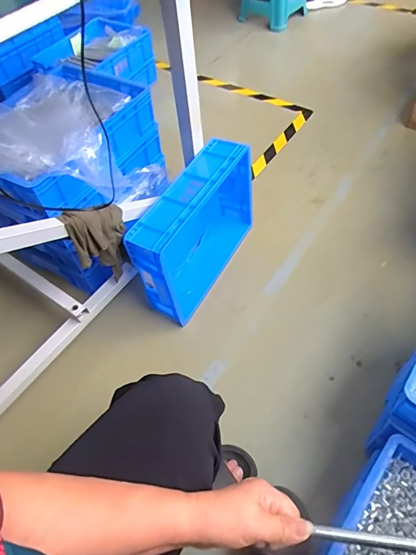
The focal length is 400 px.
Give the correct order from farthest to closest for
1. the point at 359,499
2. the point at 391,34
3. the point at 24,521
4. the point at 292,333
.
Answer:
1. the point at 391,34
2. the point at 292,333
3. the point at 359,499
4. the point at 24,521

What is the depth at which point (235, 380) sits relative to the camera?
92.7 cm

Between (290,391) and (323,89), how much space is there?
52.32 inches

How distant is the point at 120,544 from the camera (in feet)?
1.24

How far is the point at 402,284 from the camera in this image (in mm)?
1083

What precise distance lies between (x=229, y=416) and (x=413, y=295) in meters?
0.60

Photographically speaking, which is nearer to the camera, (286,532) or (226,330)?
(286,532)

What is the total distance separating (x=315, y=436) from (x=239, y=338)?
11.05 inches

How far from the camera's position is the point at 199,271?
3.745ft

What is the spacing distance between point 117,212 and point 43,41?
1168 mm

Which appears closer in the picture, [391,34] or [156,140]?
[156,140]

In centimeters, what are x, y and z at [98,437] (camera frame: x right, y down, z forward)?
(-13.3, 19.3, 48.8)

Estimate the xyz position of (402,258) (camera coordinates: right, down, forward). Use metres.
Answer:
(0.568, -0.055, 1.143)

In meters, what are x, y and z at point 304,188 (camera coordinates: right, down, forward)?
(0.325, -0.302, 1.325)

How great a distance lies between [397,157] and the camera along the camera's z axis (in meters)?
1.43

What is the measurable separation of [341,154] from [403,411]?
103.1 cm

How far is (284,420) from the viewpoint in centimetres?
87.8

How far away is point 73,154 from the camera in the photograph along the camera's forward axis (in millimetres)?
811

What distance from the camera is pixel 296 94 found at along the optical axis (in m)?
1.66

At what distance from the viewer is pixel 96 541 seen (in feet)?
1.22

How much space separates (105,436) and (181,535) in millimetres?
150

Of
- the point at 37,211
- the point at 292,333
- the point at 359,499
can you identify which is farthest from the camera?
the point at 292,333

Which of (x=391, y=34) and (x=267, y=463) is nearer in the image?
(x=267, y=463)
